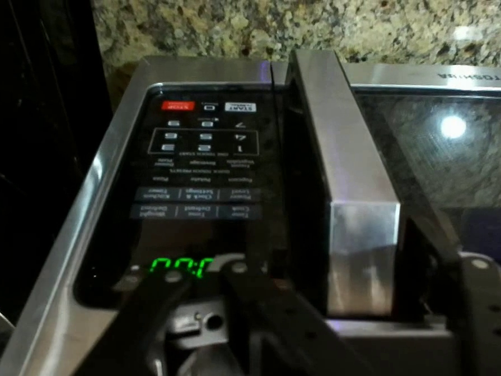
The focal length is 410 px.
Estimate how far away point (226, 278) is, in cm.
11.9
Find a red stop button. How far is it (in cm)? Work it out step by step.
Location: (171, 105)
Endpoints: (162, 105), (195, 105)
Size in the image = 195 - 162 = 33 px
True size: about 2.0 cm
Depth = focal length * true size / size in the image = 410 * 2.0 / 33 = 24.8 cm
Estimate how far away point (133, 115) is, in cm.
24.0
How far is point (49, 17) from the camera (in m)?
0.290
